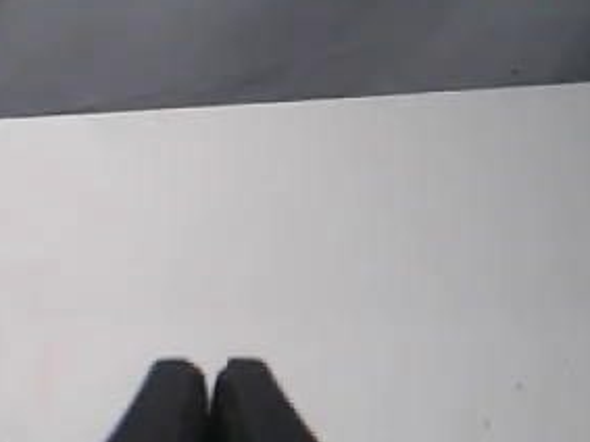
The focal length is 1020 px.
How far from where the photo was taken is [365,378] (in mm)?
513

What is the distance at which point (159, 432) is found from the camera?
95 millimetres

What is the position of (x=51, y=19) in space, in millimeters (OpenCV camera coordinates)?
(-239, -198, 990)

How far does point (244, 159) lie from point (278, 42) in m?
0.339

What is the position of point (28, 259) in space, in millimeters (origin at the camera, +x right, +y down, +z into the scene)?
(-161, 24, 610)

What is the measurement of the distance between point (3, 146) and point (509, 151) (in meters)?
0.346

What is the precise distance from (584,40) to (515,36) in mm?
59

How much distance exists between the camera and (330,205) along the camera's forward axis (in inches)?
24.70

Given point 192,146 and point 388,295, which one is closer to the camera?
point 388,295

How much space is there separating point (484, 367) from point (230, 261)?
159 mm

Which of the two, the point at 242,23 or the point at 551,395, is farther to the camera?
the point at 242,23

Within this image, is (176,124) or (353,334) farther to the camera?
(176,124)

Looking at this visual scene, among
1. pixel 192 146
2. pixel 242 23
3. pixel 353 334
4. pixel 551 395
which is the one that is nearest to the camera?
pixel 551 395

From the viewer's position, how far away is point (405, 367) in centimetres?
51.6

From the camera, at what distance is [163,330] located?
1.807 feet

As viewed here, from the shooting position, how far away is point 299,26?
0.978 meters

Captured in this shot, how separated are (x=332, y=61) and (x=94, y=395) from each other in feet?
1.822

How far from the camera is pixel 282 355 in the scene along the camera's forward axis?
529mm

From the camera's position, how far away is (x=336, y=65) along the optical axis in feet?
3.282

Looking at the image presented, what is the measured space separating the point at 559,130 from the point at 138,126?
0.927 feet

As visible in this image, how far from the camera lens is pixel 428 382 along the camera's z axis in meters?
0.507

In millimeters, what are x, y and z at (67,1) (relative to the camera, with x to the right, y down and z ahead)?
(-220, -214, 979)

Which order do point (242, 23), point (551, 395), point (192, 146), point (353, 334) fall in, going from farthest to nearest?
point (242, 23) → point (192, 146) → point (353, 334) → point (551, 395)
